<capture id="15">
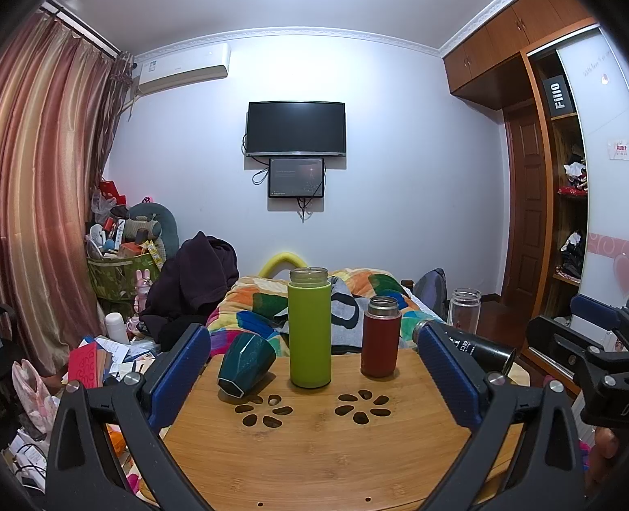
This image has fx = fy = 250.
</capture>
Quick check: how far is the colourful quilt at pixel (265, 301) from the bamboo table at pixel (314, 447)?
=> ~73 centimetres
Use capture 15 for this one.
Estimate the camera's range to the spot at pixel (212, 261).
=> ~101 centimetres
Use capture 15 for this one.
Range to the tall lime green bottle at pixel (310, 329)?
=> ~34 centimetres
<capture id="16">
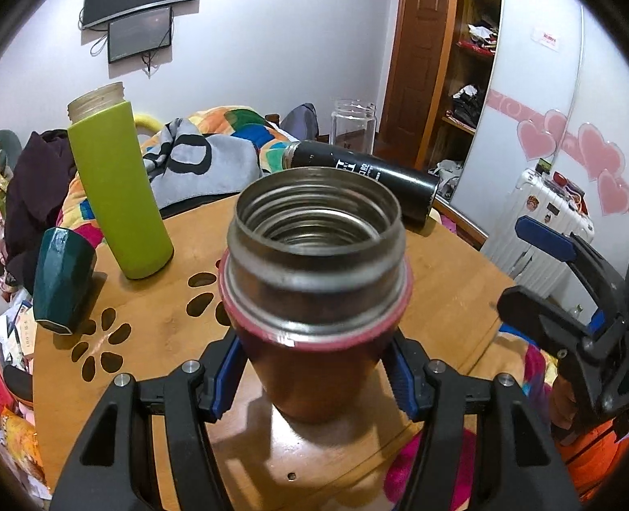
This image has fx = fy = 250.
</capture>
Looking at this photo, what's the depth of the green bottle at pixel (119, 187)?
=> ~15 centimetres
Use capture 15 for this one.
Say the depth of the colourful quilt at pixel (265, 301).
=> ~92 centimetres
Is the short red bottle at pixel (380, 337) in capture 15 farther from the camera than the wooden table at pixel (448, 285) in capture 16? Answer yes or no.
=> yes
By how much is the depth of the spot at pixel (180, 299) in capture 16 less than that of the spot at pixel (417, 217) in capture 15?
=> 176 centimetres
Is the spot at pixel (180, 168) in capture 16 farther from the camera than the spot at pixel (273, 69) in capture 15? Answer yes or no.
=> no
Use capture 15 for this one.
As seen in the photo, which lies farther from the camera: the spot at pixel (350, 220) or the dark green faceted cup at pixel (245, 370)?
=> the spot at pixel (350, 220)
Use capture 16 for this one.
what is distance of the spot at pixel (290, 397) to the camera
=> ~9 centimetres
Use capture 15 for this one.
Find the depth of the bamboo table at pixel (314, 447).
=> ~22 centimetres
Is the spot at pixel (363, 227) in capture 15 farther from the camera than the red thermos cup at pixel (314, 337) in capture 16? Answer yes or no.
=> yes
